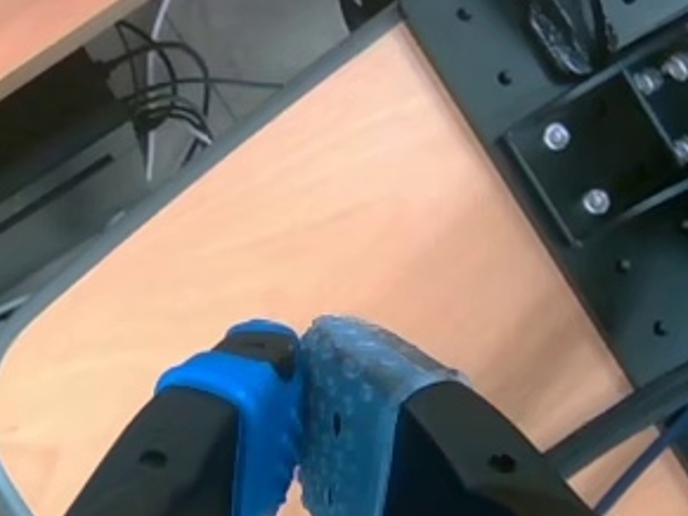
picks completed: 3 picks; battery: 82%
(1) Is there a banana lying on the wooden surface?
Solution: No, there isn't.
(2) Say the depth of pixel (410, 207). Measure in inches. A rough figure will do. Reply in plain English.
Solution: Somewhere near 15 inches.
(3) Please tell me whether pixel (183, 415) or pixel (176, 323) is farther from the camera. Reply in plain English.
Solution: It's pixel (176, 323).
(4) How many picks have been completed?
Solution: 3 picks
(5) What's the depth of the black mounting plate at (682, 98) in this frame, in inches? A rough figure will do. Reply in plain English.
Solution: Approximately 14 inches.
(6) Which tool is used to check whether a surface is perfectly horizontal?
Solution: A spirit level
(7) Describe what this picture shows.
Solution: A gripper with blue-covered fingertips is held over a bare, light wooden surface with dark edging, with bolted black metal parts on the right and loose cables at the upper left.
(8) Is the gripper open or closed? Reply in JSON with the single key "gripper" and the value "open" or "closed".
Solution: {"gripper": "closed"}
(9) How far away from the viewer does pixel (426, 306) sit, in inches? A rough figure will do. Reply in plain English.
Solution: It's roughly 15 inches from the lens.
